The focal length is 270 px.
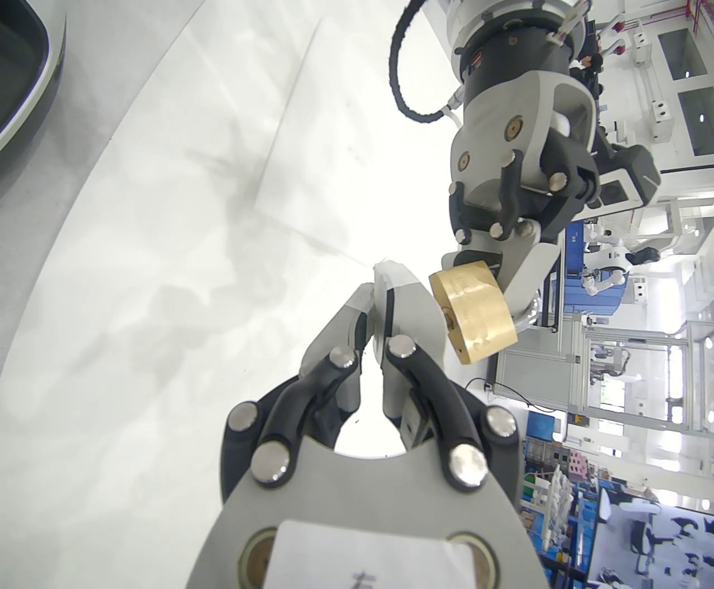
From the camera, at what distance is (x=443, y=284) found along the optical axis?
0.421 feet

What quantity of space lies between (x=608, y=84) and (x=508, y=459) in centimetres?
738.6

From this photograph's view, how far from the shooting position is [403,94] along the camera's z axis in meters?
0.476

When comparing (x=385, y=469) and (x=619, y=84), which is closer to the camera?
(x=385, y=469)

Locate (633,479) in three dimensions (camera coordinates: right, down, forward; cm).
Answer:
(372.3, 268.0, 324.2)

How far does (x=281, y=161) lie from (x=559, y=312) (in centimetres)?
271.2

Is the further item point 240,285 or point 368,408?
point 368,408

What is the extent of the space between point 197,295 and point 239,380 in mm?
97

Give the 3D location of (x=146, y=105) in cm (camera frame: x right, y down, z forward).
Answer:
(-18.2, -15.2, 20.8)

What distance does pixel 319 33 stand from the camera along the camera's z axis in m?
0.334

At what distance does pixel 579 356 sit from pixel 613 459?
249.3 cm

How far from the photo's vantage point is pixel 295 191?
313 millimetres

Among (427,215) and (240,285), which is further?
(427,215)

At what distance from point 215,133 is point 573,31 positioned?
0.283 meters

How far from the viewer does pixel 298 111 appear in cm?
31.4

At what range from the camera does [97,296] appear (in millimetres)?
188

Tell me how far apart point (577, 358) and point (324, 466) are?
3340 mm

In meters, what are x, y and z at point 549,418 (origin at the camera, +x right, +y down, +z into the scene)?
(3.229, 2.297, 4.406)

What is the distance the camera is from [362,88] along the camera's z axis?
0.396 metres

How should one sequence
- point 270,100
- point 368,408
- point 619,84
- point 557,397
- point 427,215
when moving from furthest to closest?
point 619,84
point 557,397
point 427,215
point 368,408
point 270,100

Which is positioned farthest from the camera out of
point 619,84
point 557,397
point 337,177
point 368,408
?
point 619,84

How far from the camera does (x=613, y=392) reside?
2893 millimetres

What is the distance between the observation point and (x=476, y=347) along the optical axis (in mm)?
123
